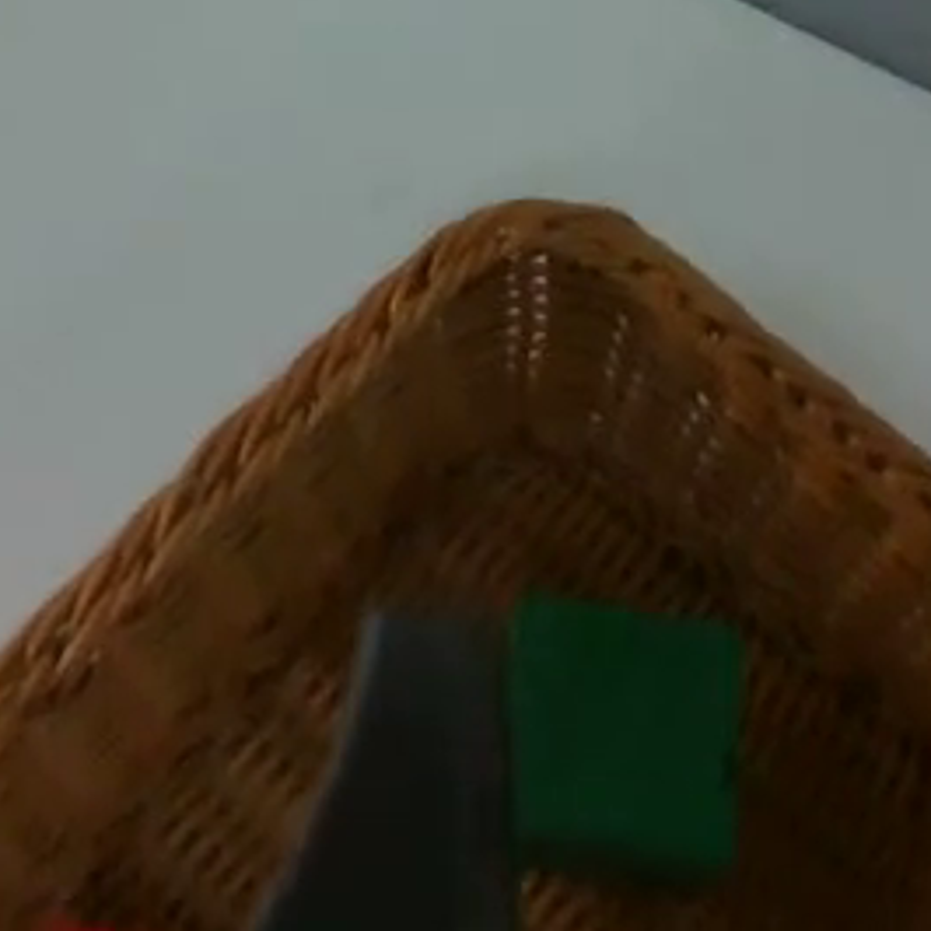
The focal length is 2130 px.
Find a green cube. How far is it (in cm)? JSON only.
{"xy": [621, 733], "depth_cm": 43.9}
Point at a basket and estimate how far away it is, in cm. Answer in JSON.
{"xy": [862, 495], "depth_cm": 47.0}
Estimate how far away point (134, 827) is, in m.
0.480
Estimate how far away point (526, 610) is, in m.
0.452
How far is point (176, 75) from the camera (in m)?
0.590
